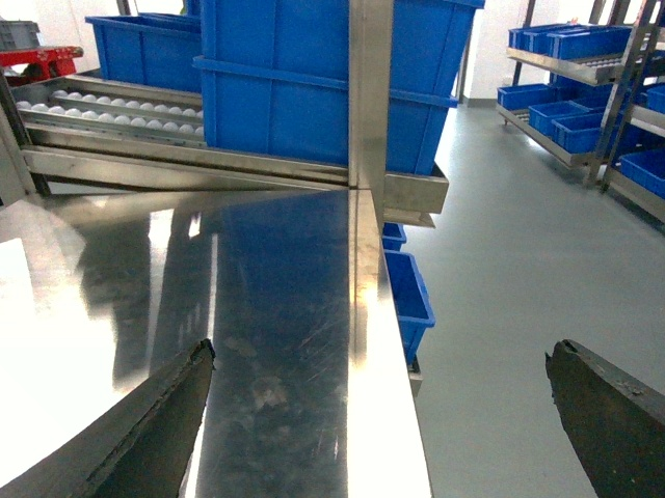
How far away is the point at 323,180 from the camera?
2.584 feet

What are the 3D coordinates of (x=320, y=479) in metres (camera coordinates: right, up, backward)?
(-0.014, -0.154, -0.286)

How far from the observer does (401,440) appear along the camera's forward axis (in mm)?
313

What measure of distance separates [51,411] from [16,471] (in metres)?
0.050

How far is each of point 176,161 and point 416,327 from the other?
2.224ft

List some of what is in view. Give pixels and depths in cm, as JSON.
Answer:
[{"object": "upright post", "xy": [372, 92], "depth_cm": 66.4}]

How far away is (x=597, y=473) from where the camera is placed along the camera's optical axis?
83mm

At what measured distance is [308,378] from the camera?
1.202 ft

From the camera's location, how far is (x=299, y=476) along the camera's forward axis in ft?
0.945

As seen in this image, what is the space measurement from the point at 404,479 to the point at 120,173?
711 millimetres

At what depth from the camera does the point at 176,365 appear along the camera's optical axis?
0.293ft

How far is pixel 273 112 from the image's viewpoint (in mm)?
777

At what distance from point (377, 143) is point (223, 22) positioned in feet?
1.106

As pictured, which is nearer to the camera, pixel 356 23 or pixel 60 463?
pixel 60 463

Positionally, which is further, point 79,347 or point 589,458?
point 79,347

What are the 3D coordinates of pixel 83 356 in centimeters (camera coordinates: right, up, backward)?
(-24.2, -9.2, -38.6)

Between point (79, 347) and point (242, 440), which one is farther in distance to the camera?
point (79, 347)

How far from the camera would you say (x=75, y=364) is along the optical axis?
377mm
